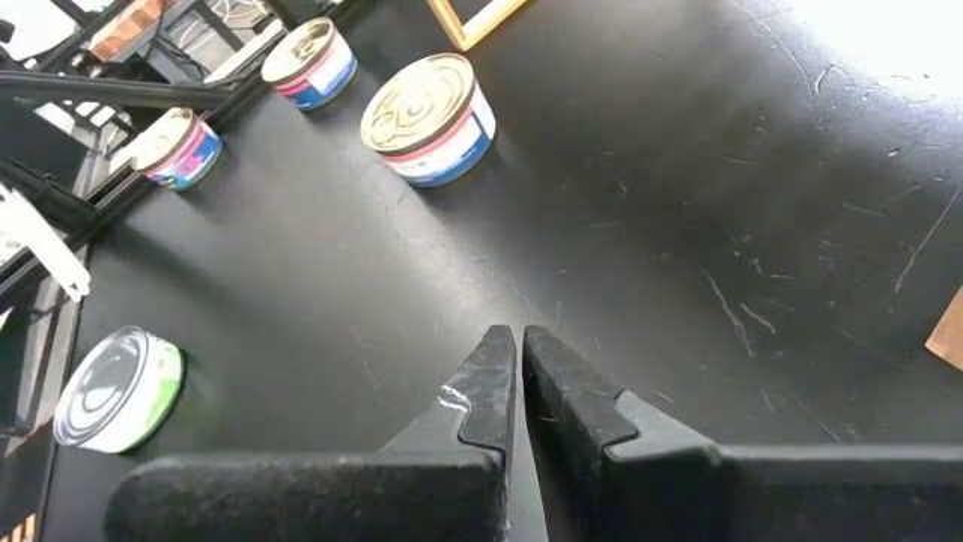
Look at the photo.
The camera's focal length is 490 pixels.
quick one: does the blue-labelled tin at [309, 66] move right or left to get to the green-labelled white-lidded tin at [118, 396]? left
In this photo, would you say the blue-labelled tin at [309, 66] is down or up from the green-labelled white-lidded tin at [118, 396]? up
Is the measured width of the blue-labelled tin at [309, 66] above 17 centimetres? No
